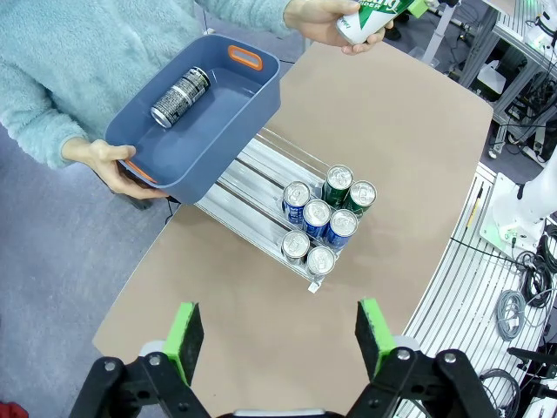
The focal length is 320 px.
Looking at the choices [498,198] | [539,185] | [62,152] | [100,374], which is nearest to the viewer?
[100,374]

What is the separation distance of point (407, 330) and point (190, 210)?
2.106ft

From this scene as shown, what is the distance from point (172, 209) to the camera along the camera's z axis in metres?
1.652

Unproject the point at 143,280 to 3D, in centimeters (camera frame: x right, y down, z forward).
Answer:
(-32.4, 16.3, 68.2)

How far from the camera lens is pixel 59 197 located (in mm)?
1708

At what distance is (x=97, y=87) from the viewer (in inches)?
20.23

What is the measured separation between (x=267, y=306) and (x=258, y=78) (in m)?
0.468

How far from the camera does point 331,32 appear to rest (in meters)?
0.446

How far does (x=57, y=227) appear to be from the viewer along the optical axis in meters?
1.645

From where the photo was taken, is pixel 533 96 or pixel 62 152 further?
pixel 533 96

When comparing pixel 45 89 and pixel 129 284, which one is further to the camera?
pixel 129 284

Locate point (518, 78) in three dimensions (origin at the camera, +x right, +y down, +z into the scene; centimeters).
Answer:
(136.3, -76.1, 130.6)

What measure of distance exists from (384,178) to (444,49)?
206.9 centimetres

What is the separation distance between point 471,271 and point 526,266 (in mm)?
213

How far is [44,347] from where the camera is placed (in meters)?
1.407

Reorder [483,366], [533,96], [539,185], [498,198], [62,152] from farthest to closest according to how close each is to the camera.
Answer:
[533,96]
[498,198]
[483,366]
[539,185]
[62,152]

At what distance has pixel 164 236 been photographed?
2.332ft

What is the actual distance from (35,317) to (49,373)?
1.193 feet

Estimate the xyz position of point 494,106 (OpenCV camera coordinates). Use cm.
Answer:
(137.2, -67.1, 159.7)

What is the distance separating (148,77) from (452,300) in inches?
37.30

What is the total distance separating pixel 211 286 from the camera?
0.676 m

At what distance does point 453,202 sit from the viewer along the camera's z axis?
2.342 ft

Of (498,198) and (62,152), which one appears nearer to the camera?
(62,152)
